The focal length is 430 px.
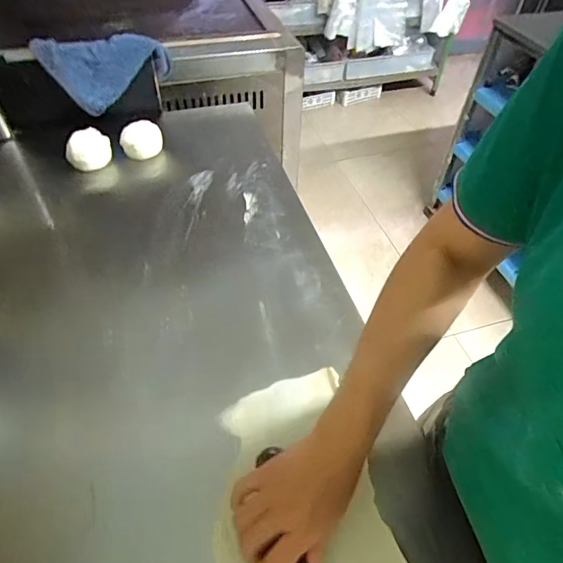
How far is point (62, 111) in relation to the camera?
2.848 ft

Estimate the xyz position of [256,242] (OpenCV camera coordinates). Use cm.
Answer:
(-4.1, -6.3, 68.8)

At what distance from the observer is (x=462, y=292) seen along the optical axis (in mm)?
382

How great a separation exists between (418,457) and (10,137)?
958mm

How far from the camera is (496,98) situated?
154.7 centimetres

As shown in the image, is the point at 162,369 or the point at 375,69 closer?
the point at 162,369

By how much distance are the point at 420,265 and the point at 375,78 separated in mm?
2373

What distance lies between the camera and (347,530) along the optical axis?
1.394 feet

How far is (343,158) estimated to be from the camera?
209.7cm

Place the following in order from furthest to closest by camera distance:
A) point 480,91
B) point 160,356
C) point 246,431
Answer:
point 480,91 → point 160,356 → point 246,431

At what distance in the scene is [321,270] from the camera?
646mm

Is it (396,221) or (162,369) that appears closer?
(162,369)

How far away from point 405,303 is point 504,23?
1.541 meters

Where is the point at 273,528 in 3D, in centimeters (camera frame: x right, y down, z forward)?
(-0.7, 21.2, 36.4)

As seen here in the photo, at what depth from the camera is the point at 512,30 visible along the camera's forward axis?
143.9 centimetres

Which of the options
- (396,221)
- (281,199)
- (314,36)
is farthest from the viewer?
(314,36)

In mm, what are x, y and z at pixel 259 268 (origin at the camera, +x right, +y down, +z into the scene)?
(-35, -20, 659)

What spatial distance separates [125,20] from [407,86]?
1968 mm

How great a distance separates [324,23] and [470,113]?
3.252 ft

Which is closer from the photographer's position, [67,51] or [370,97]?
[67,51]

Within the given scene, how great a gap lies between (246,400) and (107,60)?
0.740m

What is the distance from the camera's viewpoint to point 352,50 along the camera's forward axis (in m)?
2.304

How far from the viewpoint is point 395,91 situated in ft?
8.500
